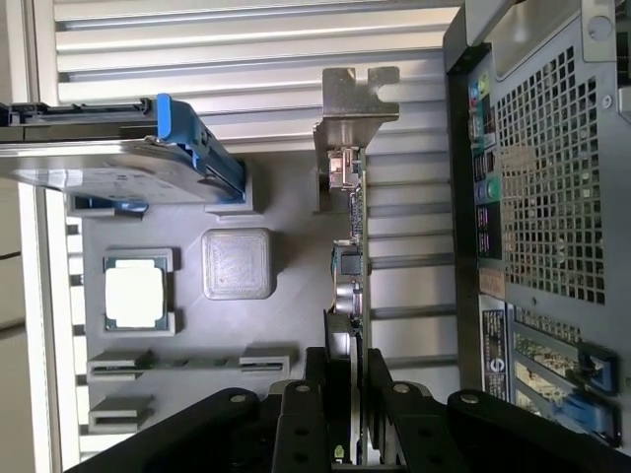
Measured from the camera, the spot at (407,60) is 30 centimetres away.
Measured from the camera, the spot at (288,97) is 30 centimetres away.
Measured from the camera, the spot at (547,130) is 19 centimetres away.
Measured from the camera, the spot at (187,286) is 30 centimetres away.
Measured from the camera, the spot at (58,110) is 15 centimetres away.
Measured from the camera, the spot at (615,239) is 15 centimetres away.
